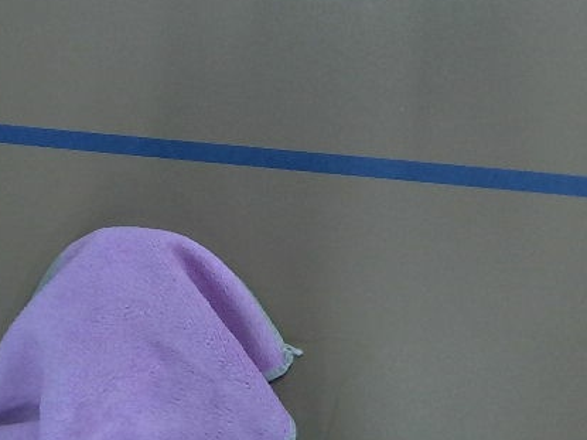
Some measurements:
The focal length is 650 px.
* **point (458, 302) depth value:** 33.5 cm
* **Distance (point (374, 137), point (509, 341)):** 12.3 cm
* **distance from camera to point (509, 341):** 33.3 cm
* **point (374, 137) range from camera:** 33.7 cm
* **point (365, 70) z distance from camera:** 33.6 cm
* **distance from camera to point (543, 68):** 33.0 cm
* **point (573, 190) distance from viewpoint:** 33.0 cm
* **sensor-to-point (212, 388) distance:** 32.3 cm
